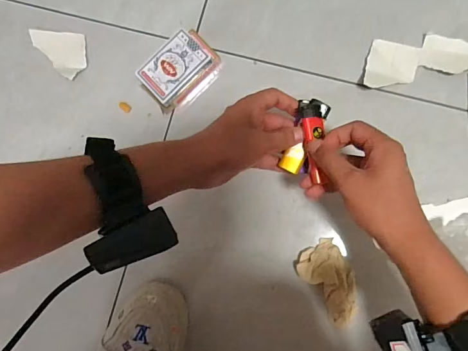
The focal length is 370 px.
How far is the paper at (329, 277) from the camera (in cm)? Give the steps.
Edges: (300, 250), (350, 321)
Real size: about 10.9 cm
Apparent size = sqrt((350 - 300)^2 + (321 - 250)^2) = 87 px
Depth = focal length * real size / apparent size = 370 * 10.9 / 87 = 46.4 cm
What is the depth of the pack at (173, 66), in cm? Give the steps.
Edges: (152, 96), (208, 44)
Real size: about 10.2 cm
Apparent size = sqrt((208 - 152)^2 + (96 - 44)^2) = 76 px
Depth = focal length * real size / apparent size = 370 * 10.2 / 76 = 49.7 cm
